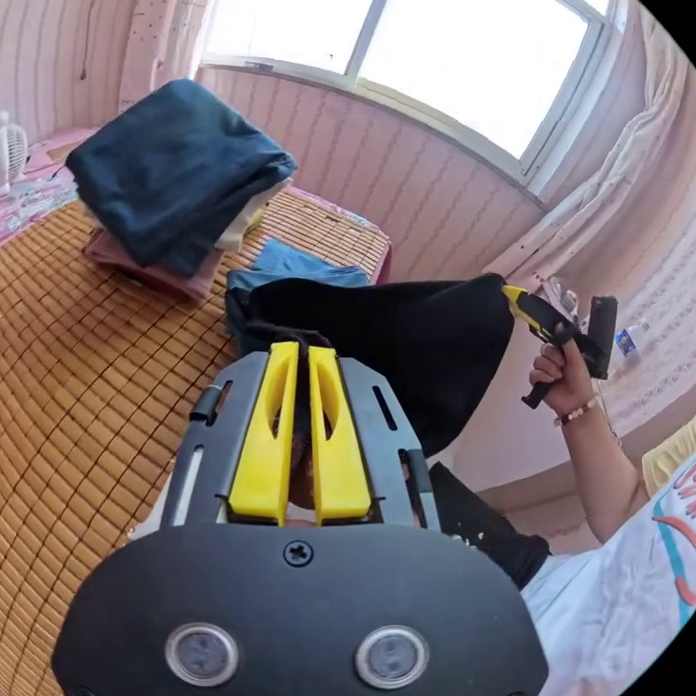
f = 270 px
pixel <163, 216> vs pixel <184, 319> nearer: Pixel <163, 216>
pixel <345, 160> or pixel <113, 284> farther away: Pixel <345, 160>
pixel <341, 448> → pixel <515, 252> length: 1507 mm
depth of pixel <341, 448>: 76 mm
depth at pixel <515, 252>: 1197 mm
lens-to-pixel <438, 220> distance: 1232 mm
